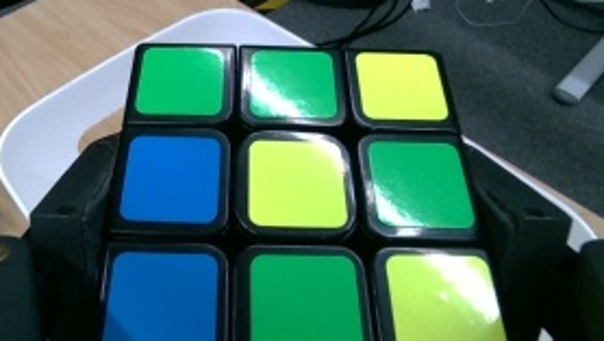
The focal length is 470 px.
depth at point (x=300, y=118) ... 0.09 m.
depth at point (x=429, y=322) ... 0.07 m.
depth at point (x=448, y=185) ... 0.09 m.
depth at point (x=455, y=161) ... 0.09 m.
